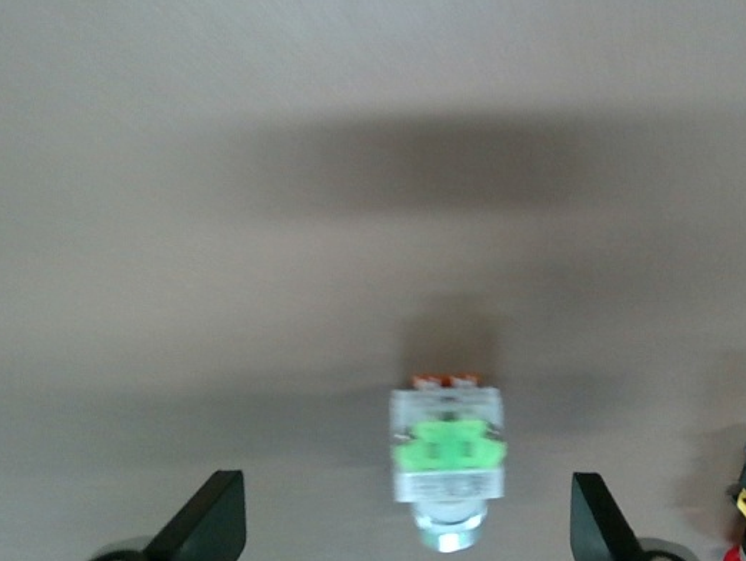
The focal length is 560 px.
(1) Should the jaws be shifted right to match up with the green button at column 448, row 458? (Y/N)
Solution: Y
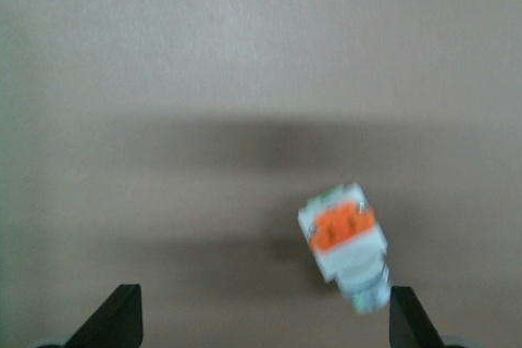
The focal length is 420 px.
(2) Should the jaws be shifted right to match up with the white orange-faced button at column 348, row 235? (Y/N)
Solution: Y
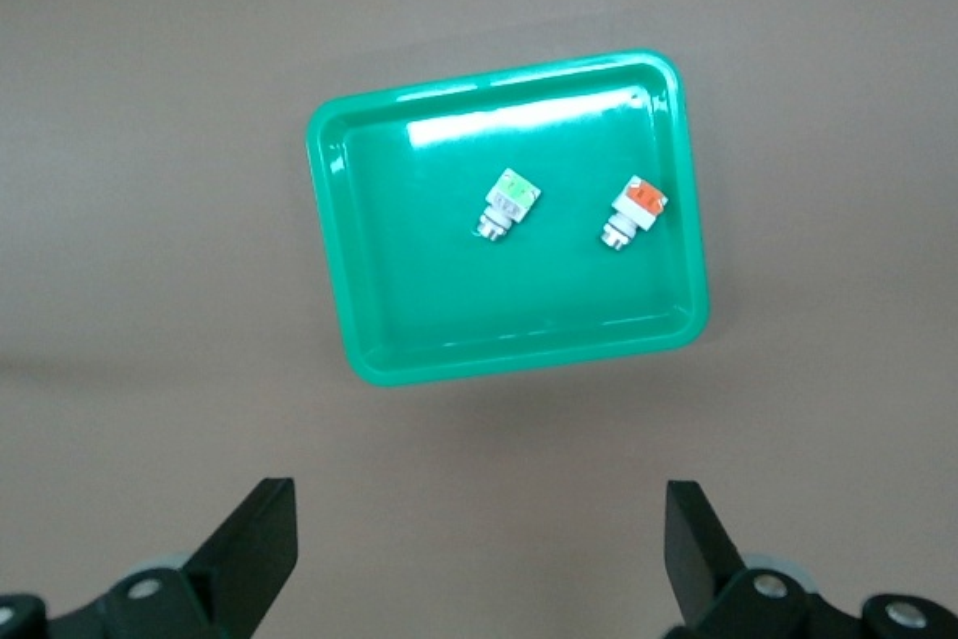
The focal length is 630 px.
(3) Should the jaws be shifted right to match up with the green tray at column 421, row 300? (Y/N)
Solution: N
